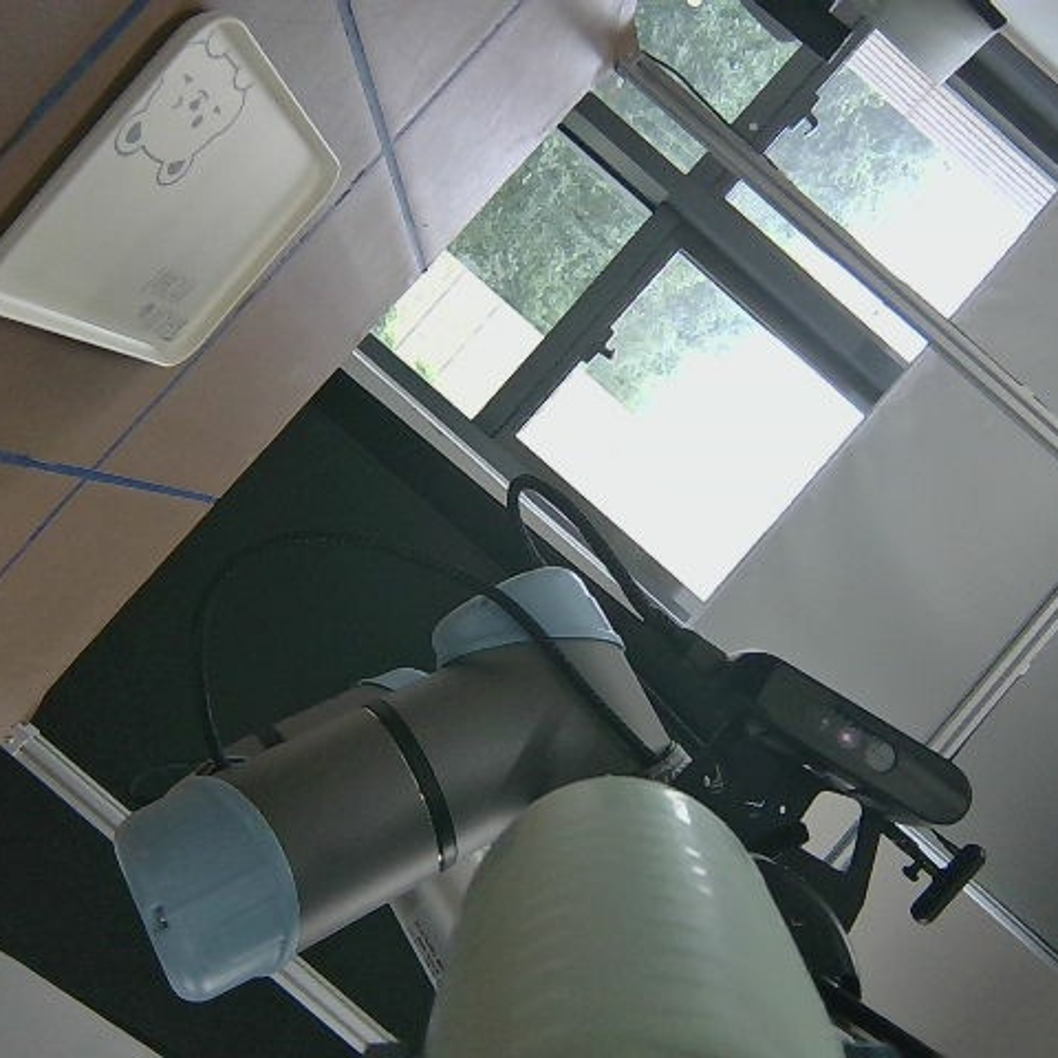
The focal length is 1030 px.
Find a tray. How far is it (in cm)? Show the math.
Pixel: (186, 192)
Edges: (65, 333), (281, 80)
Size in the image = √((281 - 65)² + (333 - 80)²) = 333 px
True size ≈ 22.3 cm
Distance from the camera = focal length · true size / size in the image = 1030 · 22.3 / 333 = 69.0 cm
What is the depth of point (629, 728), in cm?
44.8
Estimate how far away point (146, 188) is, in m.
0.650
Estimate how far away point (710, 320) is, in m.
2.801
